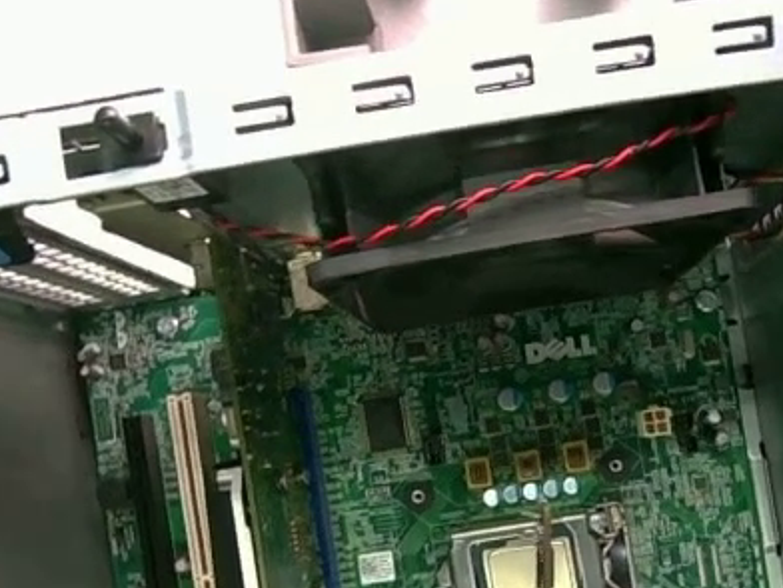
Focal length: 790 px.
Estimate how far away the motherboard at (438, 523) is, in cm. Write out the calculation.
True size ≈ 24.5 cm
Edge pixels: (114, 567), (751, 481)
Size in the image = √((751 − 114)² + (567 − 481)²) = 643 px
Depth = focal length × true size / size in the image = 790 × 24.5 / 643 = 30.1 cm
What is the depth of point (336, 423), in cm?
30.1
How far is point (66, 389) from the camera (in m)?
0.295
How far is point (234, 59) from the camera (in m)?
0.315
